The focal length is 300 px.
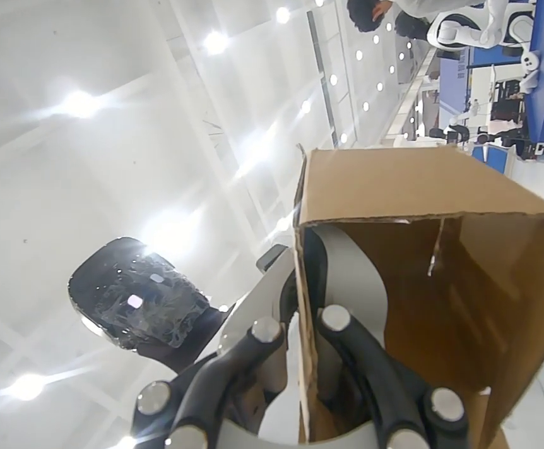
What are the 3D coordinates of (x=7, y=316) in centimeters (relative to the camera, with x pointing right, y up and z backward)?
(-221.5, -76.2, -246.0)

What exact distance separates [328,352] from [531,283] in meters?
0.079

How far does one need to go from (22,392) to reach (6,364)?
303mm

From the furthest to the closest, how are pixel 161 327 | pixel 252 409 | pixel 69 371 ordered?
pixel 69 371 → pixel 161 327 → pixel 252 409

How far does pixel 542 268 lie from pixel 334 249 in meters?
0.071

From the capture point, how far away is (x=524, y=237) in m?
0.103

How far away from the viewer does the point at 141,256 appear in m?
0.537

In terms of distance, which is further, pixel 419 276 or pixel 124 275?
pixel 124 275

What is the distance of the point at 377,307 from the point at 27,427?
377.2 centimetres

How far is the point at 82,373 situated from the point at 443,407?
3.667 meters

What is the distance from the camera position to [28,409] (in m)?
2.542

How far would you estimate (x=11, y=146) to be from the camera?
8.117 ft

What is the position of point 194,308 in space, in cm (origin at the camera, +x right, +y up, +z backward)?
(-12.6, -14.0, -50.5)

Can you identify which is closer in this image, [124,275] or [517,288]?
[517,288]

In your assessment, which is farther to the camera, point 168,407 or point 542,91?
point 542,91

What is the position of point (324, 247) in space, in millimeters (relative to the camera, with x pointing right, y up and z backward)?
(20, -8, -109)

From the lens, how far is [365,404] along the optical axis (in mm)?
69

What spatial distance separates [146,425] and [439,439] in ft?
0.211

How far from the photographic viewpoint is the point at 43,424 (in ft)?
8.615

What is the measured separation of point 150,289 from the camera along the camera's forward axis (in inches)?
19.43

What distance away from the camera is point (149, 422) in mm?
65

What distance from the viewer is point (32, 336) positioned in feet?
8.492

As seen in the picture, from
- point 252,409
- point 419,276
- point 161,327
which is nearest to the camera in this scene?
point 252,409
